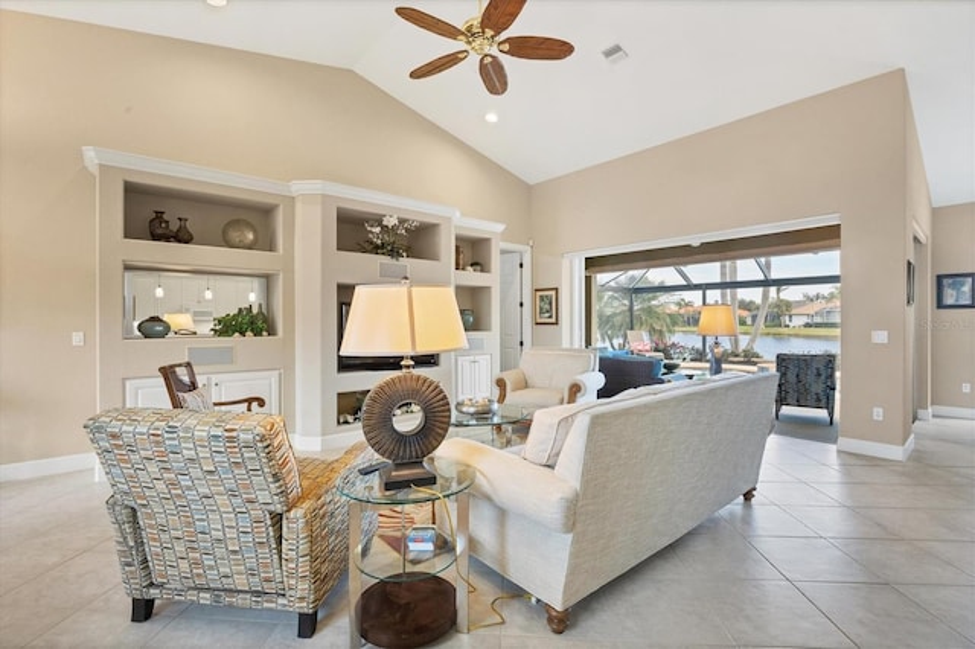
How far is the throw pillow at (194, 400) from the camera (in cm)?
276.2
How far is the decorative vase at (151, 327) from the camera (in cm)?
408.2
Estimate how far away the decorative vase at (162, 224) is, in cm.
412.1
